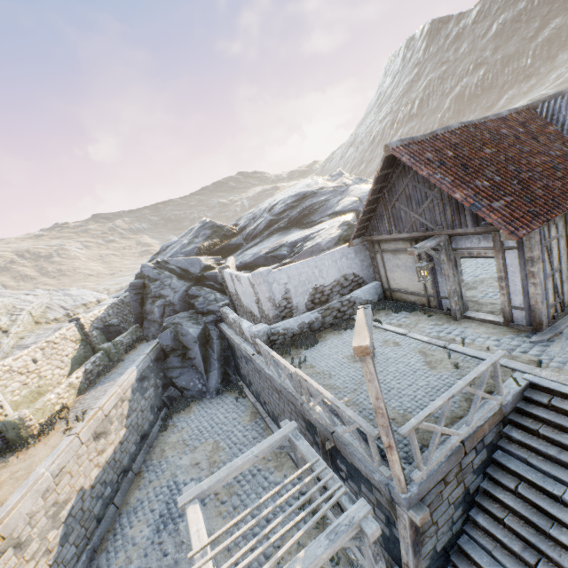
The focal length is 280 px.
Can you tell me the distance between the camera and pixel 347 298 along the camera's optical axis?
12.1m

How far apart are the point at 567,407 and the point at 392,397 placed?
10.8ft

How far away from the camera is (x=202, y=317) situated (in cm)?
1761

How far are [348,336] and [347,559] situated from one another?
6187 mm

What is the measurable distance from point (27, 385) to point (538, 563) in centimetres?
1731

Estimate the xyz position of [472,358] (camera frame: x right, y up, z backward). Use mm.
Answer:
(5025, -1998, -7566)

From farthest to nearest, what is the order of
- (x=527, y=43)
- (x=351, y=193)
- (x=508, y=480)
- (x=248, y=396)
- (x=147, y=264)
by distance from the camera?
(x=527, y=43)
(x=351, y=193)
(x=147, y=264)
(x=248, y=396)
(x=508, y=480)

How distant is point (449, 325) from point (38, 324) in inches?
988

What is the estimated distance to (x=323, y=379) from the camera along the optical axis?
8.79m

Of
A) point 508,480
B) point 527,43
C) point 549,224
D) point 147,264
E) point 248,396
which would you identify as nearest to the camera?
point 508,480

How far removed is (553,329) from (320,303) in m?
7.32

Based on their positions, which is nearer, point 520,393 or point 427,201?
point 520,393

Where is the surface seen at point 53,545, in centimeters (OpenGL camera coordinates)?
(-679, -771, -838)

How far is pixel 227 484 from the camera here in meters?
10.3

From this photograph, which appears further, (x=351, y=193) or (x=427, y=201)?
(x=351, y=193)

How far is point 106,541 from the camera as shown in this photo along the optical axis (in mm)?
9633

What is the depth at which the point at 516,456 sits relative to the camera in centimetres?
590

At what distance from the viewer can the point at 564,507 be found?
16.8ft

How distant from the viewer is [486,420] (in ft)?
18.9

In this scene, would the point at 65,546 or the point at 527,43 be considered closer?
the point at 65,546

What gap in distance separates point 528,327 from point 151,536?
13.2m

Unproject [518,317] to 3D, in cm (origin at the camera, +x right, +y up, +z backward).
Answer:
(663, -94, -802)

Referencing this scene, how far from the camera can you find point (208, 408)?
15.1 metres
